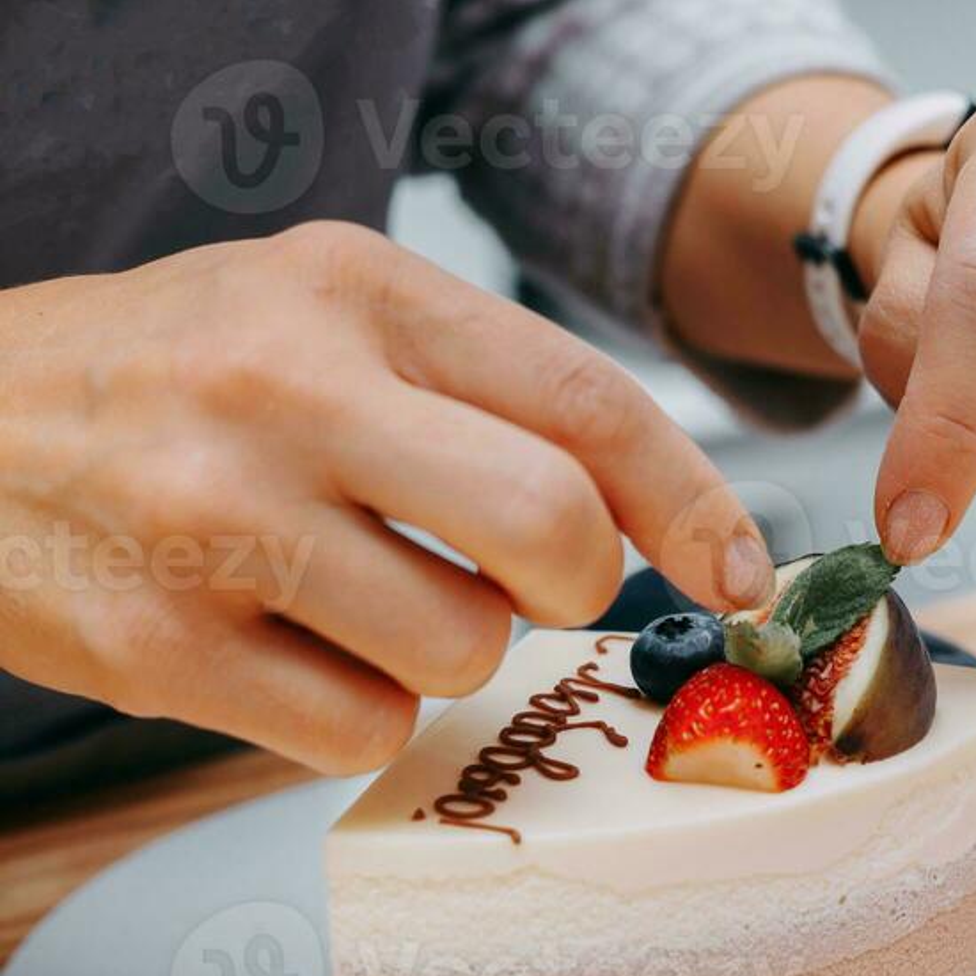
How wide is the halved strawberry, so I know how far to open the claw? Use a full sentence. The halved strawberry is approximately 25 millimeters in width.
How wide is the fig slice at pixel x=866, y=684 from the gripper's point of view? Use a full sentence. For the fig slice at pixel x=866, y=684, the width is 25 millimeters.
